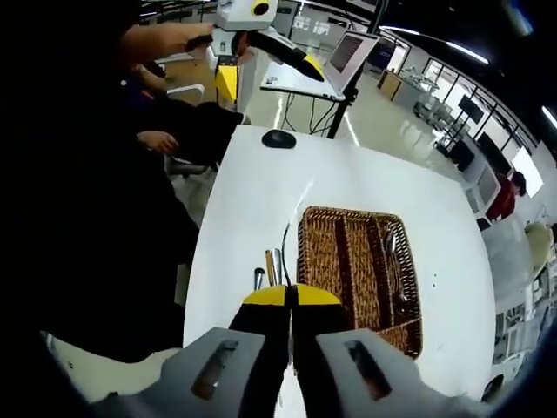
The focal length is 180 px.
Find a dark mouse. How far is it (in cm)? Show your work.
Location: (278, 138)
Edges: (261, 138), (295, 138)
Size in the image = 295 − 261 = 34 px
Physical size ≈ 10.3 cm
Distance from the camera = focal length × physical size ÷ size in the image = 180 × 10.3 ÷ 34 = 54.5 cm
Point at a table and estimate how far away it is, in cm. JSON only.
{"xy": [348, 183], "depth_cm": 50.3}
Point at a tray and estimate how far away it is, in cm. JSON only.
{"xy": [359, 272], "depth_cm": 35.0}
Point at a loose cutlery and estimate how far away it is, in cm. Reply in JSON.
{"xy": [271, 270], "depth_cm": 32.9}
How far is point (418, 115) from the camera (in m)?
4.126
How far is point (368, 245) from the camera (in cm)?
39.1
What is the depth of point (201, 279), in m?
0.289
